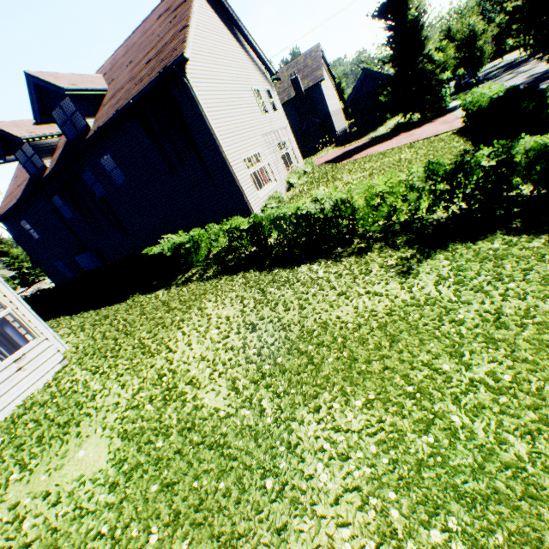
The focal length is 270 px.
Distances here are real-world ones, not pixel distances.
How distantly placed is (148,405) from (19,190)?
2270cm

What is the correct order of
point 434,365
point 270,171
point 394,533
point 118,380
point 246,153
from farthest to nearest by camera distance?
point 270,171 > point 246,153 > point 118,380 > point 434,365 > point 394,533

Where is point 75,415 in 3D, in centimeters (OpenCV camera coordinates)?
(-401, 284, 552)

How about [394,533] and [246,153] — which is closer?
[394,533]

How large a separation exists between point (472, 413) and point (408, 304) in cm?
211

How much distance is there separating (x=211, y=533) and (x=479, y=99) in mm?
19078

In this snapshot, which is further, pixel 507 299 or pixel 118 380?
pixel 118 380

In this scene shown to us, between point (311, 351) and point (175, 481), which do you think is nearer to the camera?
point (175, 481)

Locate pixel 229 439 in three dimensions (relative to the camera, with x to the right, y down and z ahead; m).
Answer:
(-0.64, 2.34, 3.89)

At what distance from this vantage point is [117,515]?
3.41 m

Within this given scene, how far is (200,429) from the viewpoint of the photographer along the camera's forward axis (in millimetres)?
4191

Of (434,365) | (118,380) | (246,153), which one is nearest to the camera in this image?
(434,365)

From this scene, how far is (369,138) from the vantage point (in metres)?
28.4

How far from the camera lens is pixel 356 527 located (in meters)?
2.64

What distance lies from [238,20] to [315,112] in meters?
21.5

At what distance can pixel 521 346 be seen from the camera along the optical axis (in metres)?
3.62

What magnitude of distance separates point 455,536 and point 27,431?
7449mm

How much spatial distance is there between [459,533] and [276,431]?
2.10m

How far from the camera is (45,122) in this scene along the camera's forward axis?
47.3ft

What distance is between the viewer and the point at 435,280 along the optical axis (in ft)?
17.4

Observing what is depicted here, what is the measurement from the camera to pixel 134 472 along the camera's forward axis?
3863 mm

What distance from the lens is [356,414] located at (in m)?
3.57

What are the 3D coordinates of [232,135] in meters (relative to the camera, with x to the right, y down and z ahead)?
(-2.01, -6.56, 13.00)
